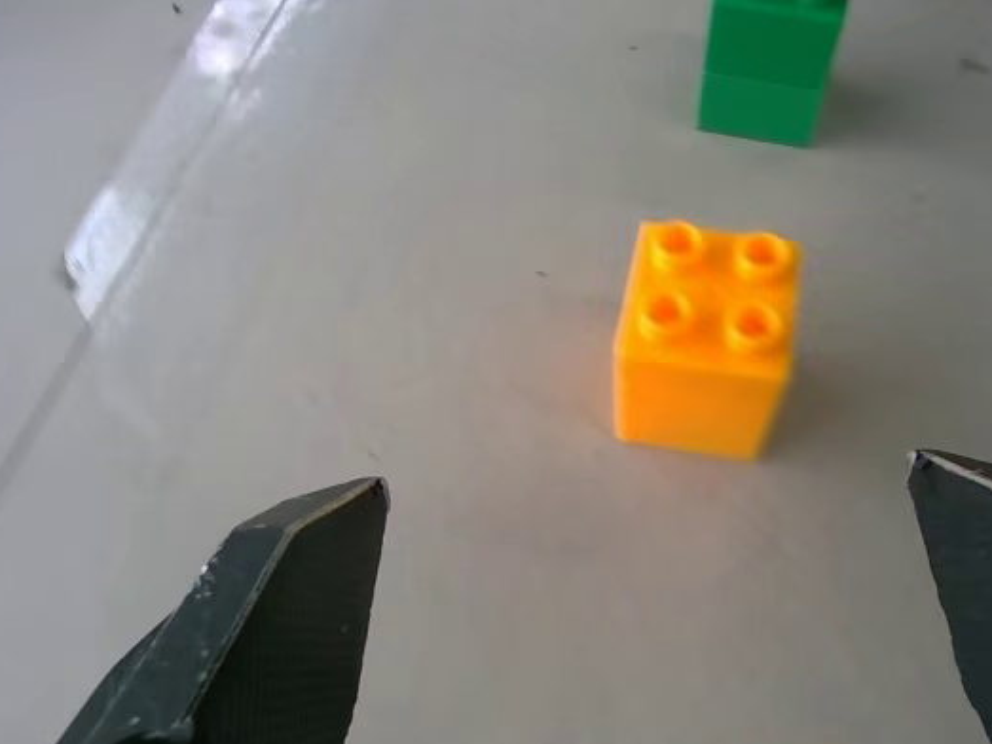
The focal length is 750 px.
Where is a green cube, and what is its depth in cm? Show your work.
Pixel: (780, 40)
Edge pixels: (710, 31), (835, 44)
Size in the image = sqrt((835 - 710)^2 + (44 - 31)^2) = 126 px
Physical size ≈ 2.9 cm
Depth = focal length * physical size / size in the image = 750 * 2.9 / 126 = 17.3 cm
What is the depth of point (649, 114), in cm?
19.3
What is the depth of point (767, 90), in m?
0.182
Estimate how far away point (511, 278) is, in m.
0.175
